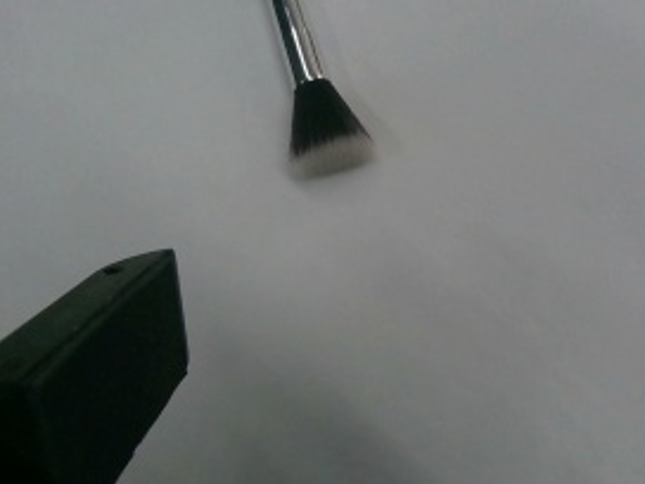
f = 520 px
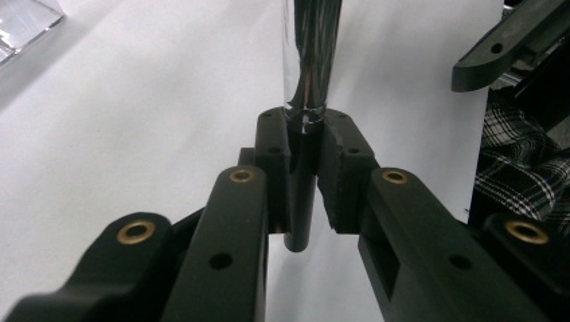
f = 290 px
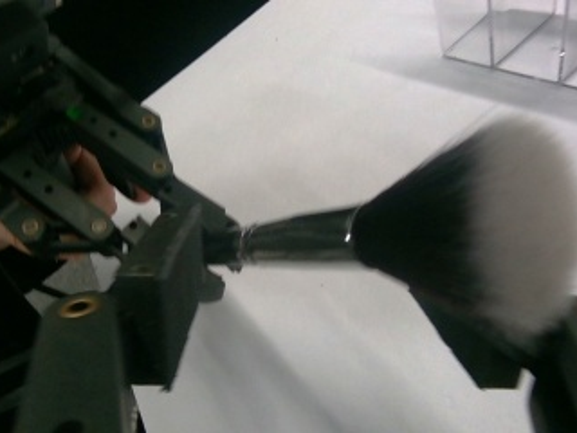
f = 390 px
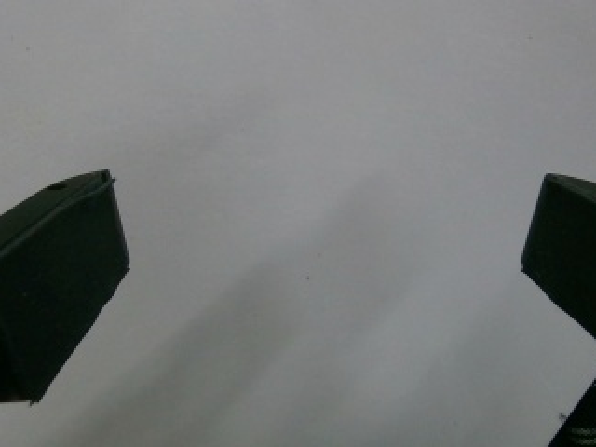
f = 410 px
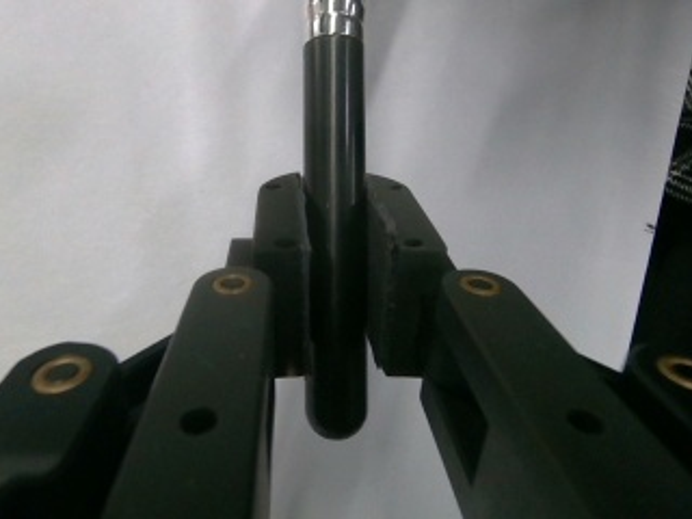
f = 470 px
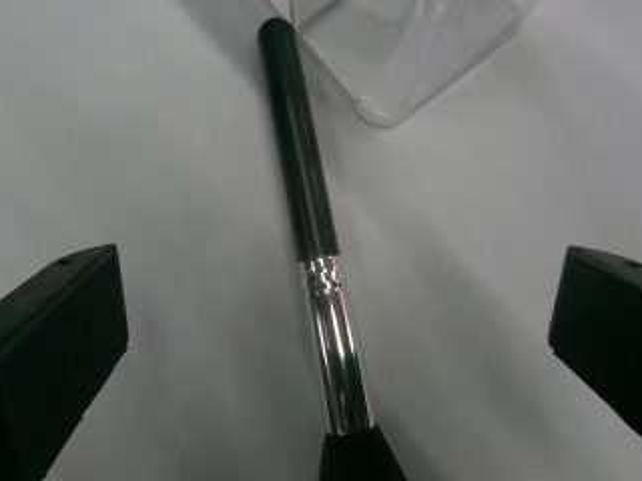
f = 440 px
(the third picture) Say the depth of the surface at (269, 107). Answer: 34.0 centimetres
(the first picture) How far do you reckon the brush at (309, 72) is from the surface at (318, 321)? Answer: 9.3 centimetres
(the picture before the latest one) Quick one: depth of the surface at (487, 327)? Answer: 7.1 centimetres
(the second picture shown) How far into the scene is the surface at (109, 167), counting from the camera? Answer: 16.3 centimetres
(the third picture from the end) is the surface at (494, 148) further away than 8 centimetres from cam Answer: Yes
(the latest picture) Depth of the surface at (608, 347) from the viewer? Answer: 8.2 centimetres
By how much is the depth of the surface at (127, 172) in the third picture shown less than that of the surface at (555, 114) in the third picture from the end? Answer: 4.2 centimetres
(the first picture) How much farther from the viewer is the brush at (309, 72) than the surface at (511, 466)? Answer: 3.1 centimetres
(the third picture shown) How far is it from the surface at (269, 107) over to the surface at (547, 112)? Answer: 20.2 centimetres
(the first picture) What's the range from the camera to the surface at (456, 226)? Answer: 18.1 centimetres
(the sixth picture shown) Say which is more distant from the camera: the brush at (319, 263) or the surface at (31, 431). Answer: The brush at (319, 263)
